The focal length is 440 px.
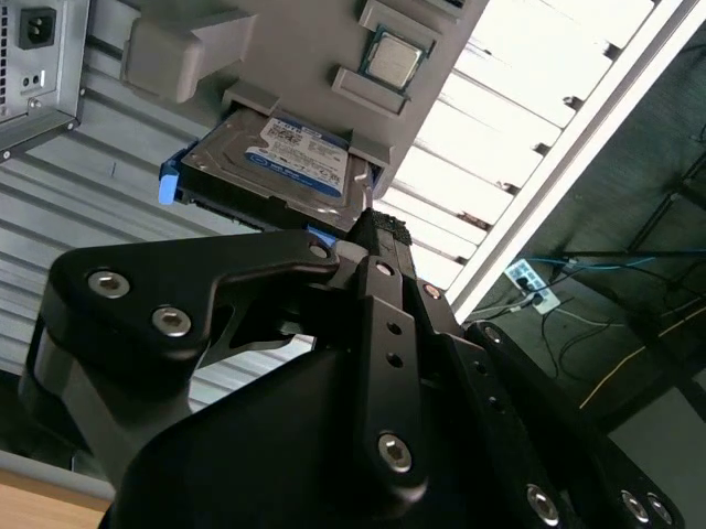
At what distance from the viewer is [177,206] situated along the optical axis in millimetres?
395

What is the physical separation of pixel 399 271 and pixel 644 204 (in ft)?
4.61

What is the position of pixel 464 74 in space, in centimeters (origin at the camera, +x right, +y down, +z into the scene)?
(8.6, -14.1, 32.7)

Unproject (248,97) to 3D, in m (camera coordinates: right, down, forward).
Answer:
(-0.072, -0.116, 0.306)

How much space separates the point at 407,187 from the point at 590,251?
112.4 cm

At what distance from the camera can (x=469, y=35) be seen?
1.002 feet

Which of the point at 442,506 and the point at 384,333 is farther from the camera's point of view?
the point at 384,333

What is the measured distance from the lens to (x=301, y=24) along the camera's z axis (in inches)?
12.03

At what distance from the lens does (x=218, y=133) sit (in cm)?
25.0

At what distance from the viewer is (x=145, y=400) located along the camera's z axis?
0.226ft

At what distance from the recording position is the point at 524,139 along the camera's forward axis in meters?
0.35

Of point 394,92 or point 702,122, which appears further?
point 702,122

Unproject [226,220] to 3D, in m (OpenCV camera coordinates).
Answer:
(-0.113, -0.038, 0.400)

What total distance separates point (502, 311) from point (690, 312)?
0.59 m

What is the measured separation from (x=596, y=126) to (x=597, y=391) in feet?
5.33

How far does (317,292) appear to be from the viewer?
10.7 centimetres

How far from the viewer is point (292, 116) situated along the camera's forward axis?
33.4 centimetres

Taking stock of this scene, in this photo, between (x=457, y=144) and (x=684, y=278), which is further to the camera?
(x=684, y=278)

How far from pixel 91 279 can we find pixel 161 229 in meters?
0.37

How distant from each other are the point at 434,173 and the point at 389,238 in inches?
9.33

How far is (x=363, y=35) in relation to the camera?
1.008 ft

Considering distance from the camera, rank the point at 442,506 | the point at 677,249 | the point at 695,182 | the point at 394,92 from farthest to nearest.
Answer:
the point at 677,249
the point at 695,182
the point at 394,92
the point at 442,506

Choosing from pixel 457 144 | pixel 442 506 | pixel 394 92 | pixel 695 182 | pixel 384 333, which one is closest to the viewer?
pixel 442 506
